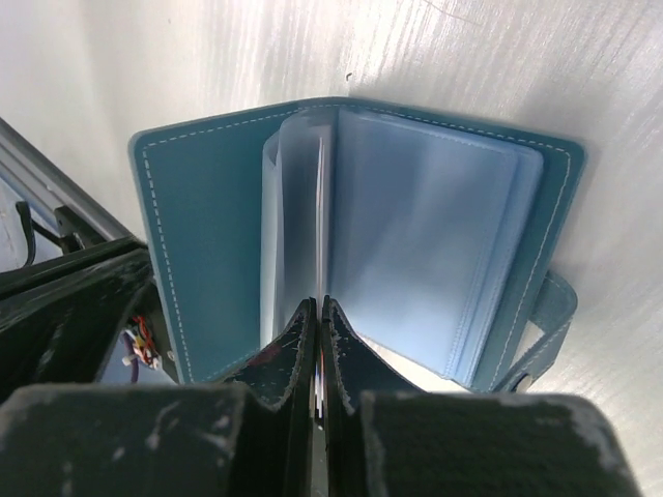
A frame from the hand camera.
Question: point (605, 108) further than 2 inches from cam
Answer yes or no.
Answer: yes

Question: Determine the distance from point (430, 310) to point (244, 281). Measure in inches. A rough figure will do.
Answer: 3 inches

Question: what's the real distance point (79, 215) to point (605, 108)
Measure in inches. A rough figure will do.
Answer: 16 inches or so.

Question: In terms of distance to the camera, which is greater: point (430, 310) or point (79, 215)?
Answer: My answer is point (79, 215).

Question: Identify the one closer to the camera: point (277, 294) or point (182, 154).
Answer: The nearer one is point (182, 154).

